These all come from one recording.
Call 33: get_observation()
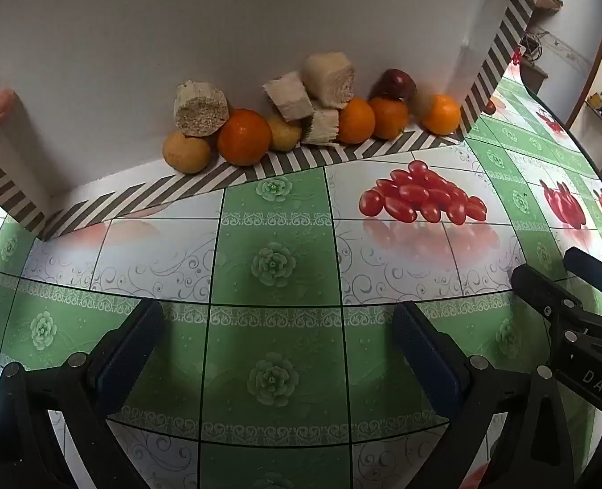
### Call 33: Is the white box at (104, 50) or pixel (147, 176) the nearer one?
The white box at (104, 50)

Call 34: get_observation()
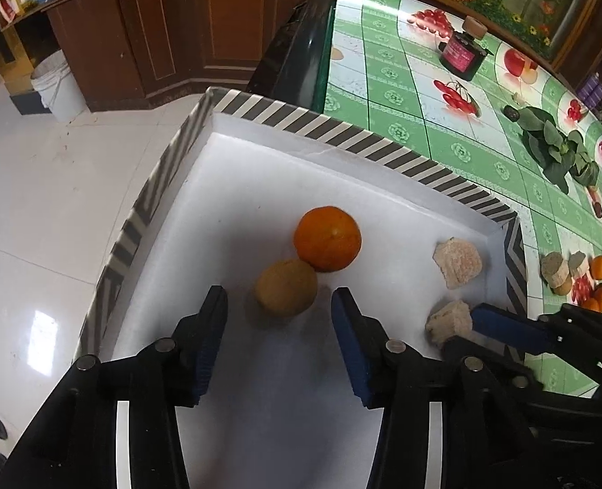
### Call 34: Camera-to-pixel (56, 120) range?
About 101.4 centimetres

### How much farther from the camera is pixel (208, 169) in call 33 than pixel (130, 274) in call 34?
5.0 centimetres

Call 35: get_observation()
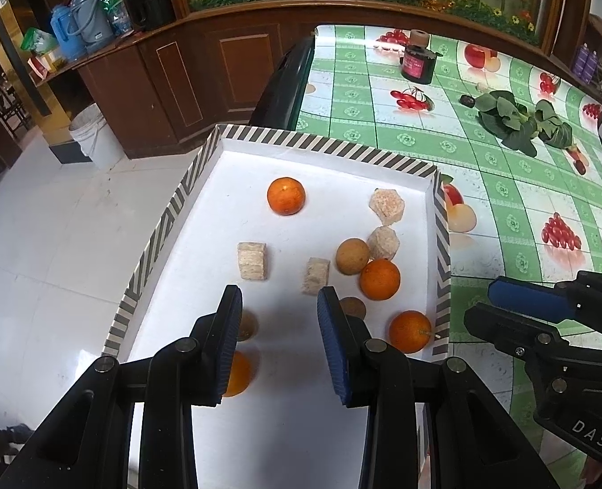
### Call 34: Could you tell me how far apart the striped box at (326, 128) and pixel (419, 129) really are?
About 13.1 centimetres

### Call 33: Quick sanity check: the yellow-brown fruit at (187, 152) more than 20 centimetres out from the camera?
No

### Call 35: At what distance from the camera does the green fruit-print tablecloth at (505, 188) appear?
About 26.8 centimetres

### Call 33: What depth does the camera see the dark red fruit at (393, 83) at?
About 14.5 centimetres

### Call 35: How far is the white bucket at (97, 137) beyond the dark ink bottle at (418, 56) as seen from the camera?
About 85.4 centimetres

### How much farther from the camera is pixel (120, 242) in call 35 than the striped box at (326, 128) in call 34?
98.2 centimetres

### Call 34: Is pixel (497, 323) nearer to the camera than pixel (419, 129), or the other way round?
Pixel (497, 323)

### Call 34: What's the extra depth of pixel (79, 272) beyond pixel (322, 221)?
About 67.0 centimetres

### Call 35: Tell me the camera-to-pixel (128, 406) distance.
About 6.1 centimetres

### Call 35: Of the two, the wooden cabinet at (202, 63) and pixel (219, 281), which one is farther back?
The wooden cabinet at (202, 63)

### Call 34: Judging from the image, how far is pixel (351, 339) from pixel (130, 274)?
About 9.8 centimetres

